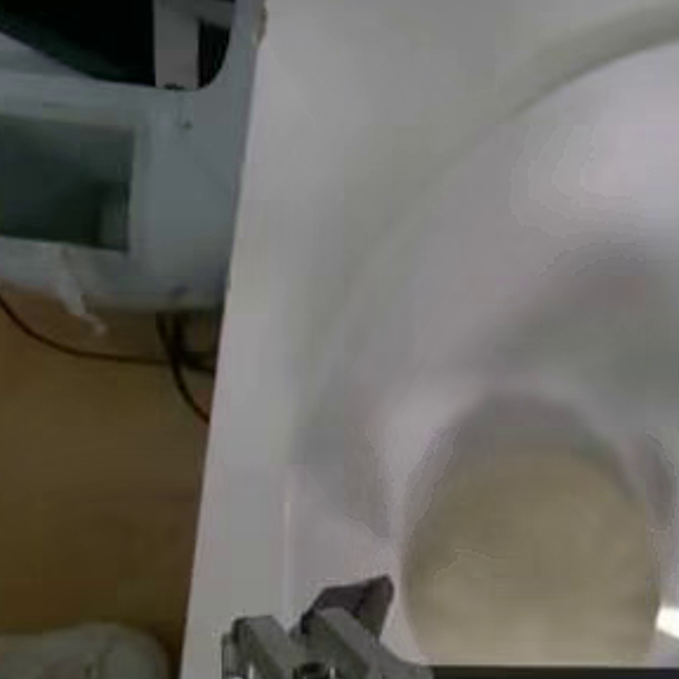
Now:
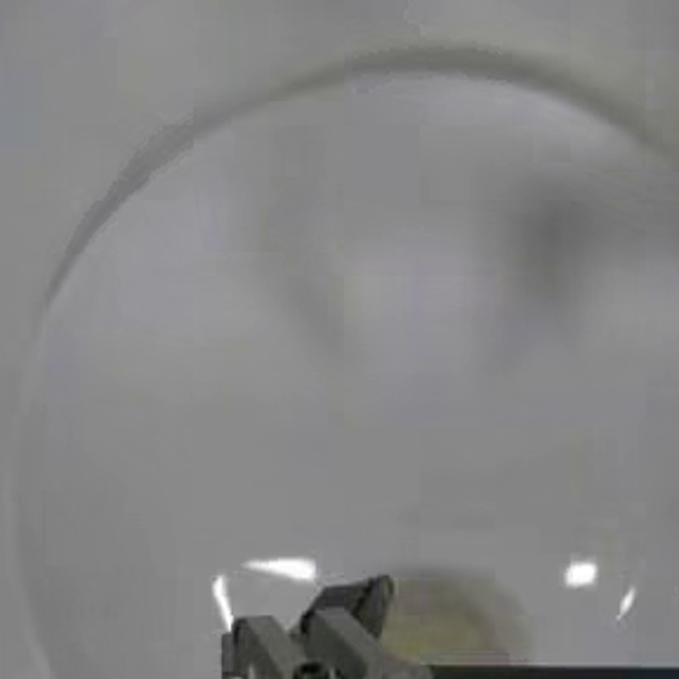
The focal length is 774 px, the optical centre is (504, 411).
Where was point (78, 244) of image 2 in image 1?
[370, 225]
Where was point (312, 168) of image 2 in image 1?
[665, 145]
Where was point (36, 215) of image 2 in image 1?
[325, 190]
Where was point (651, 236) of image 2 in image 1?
out of view
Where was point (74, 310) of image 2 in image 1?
[376, 302]
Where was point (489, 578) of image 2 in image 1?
out of view
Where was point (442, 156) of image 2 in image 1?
out of view
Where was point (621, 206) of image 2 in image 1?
out of view
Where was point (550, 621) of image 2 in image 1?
out of view
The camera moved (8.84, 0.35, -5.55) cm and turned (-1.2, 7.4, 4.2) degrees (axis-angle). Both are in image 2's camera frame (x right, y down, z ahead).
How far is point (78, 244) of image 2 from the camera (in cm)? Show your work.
Match in image 1: (370, 225)
Lens distortion: small
With the camera's turn undone = (370, 225) rotated by (1.2, -7.4, -4.2) degrees = (249, 216)
Parallax in x = 249 − 78 = 171 px
Pixels from centre = 249 − 504 = -255 px
Depth = (focal length × move right − pixels from centre × move ahead) / parallax = (774 × 8.84 − (-255) × (-5.55)) / 171 = (6842.16 − 1415.25) / 171 = 5426.91 / 171 = 31.7 cm
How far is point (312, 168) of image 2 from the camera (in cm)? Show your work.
Match in image 1: (665, 145)
Lens distortion: small
With the camera's turn undone = (665, 145) rotated by (1.2, -7.4, -4.2) degrees = (544, 124)
Parallax in x = 544 − 312 = 232 px
Pixels from centre = 544 − 504 = 40 px
Depth = (focal length × move right − pixels from centre × move ahead) / parallax = (774 × 8.84 − 40 × (-5.55)) / 232 = (6842.16 − (-222)) / 232 = 7064.16 / 232 = 30.4 cm
